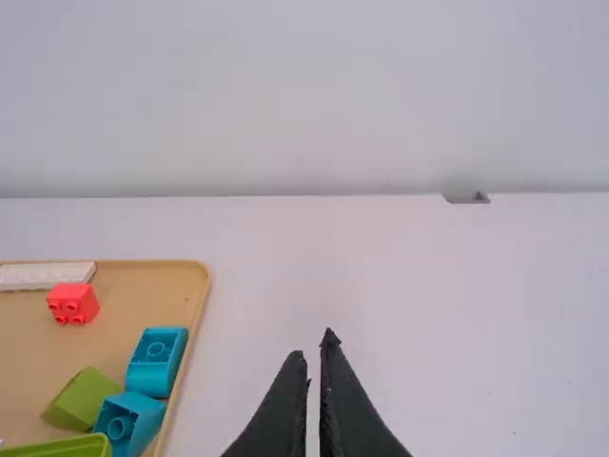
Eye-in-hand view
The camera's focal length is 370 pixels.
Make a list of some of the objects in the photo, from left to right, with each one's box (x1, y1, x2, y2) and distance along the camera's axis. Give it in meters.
1. orange tray: [0, 260, 210, 457]; 0.316 m
2. green toy block: [41, 367, 121, 431]; 0.255 m
3. red toy block: [47, 283, 99, 326]; 0.337 m
4. blue toy block: [92, 392, 167, 457]; 0.245 m
5. blue toy block: [125, 328, 187, 398]; 0.282 m

